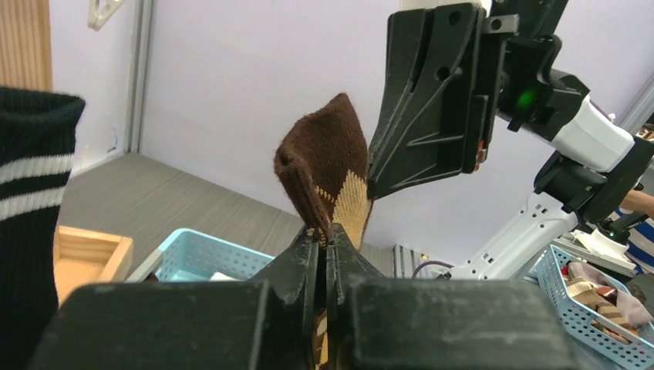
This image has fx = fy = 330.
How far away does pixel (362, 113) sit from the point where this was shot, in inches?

29.2 inches

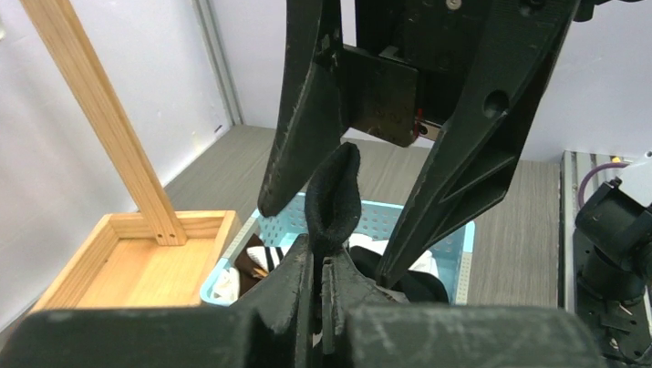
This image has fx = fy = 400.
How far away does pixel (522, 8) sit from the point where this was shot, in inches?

4.7 inches

